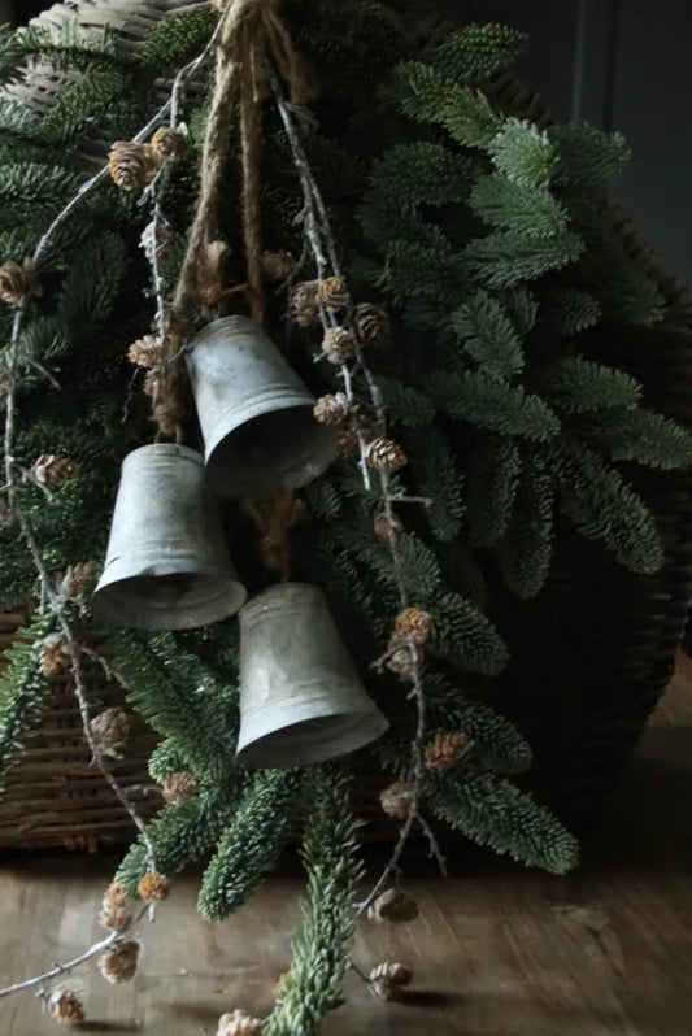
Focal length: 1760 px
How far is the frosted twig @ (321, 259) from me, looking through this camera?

approximately 98.7 centimetres

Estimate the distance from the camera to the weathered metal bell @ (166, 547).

approximately 94.0 centimetres

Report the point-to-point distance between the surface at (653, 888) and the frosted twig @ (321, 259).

approximately 48.4 centimetres

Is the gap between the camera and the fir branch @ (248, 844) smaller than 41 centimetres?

no

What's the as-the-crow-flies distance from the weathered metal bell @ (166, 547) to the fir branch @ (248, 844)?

approximately 18.9 centimetres

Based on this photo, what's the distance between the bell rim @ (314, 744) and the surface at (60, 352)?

approximately 27.0 centimetres

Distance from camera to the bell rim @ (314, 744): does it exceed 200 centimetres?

no

